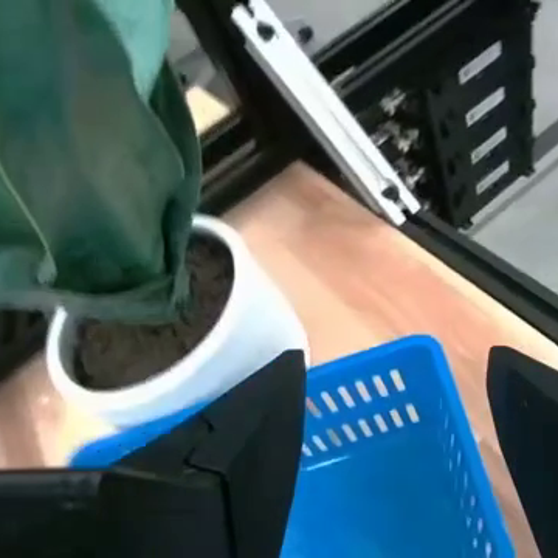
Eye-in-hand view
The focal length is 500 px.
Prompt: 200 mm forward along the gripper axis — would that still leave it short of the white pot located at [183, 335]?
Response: no

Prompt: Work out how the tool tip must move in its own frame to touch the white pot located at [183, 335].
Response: 81 mm left, 39 mm down, 98 mm forward

